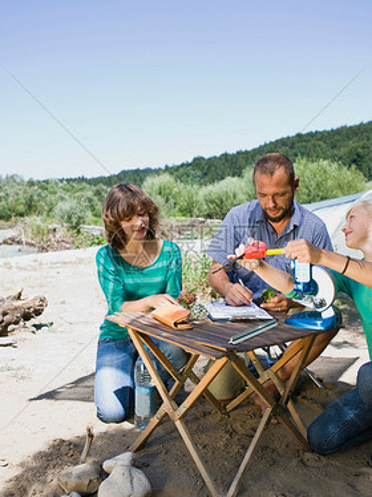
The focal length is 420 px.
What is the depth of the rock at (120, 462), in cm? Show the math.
Opposite edges: (102, 467), (134, 457)
Physical span ≈ 17.6 cm
Apparent span = √((134 - 102)² + (467 - 457)²) = 34 px
Distance from the camera = focal length × physical span / apparent span = 420 × 17.6 / 34 = 217.4 cm
